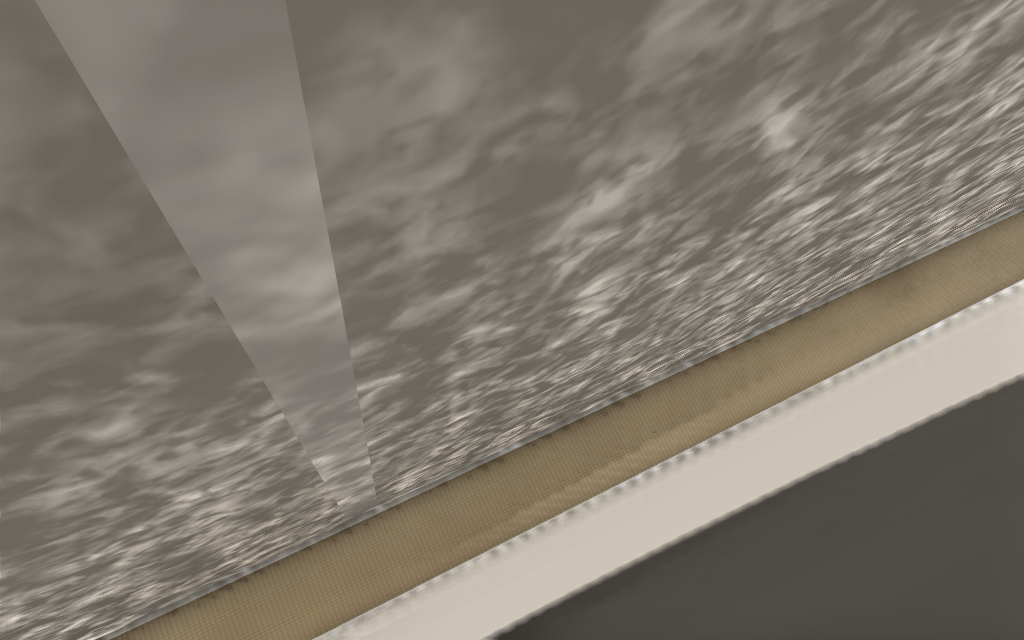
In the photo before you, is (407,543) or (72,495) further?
(407,543)

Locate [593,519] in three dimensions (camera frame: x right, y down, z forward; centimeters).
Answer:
(0.9, 2.2, 8.1)

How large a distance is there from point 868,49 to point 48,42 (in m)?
0.396

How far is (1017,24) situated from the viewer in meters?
0.493

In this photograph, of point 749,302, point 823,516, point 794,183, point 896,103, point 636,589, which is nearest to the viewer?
point 896,103

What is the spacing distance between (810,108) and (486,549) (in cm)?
97.6

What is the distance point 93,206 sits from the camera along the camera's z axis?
0.234 metres

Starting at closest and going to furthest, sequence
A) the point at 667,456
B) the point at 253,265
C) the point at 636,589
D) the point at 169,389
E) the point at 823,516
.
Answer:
the point at 253,265, the point at 169,389, the point at 823,516, the point at 636,589, the point at 667,456

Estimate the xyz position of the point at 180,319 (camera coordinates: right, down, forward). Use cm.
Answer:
(-14.6, 0.0, 32.8)

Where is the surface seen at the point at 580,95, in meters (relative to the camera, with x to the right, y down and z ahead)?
(0.029, -0.094, 0.312)

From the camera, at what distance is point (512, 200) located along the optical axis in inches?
14.81

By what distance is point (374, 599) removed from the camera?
1.202 metres

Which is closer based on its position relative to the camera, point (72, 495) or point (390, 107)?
point (390, 107)

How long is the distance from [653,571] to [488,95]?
2.386 feet

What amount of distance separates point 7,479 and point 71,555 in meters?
0.248

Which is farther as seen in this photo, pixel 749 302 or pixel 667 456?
pixel 667 456

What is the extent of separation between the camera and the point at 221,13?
7.48 inches

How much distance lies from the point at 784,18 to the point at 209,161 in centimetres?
25.2

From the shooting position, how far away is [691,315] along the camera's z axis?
37.26 inches

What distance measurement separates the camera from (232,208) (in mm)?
270

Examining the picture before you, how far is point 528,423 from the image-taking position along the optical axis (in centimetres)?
116.1

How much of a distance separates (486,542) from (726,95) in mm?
1016

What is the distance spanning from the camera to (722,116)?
40.3cm
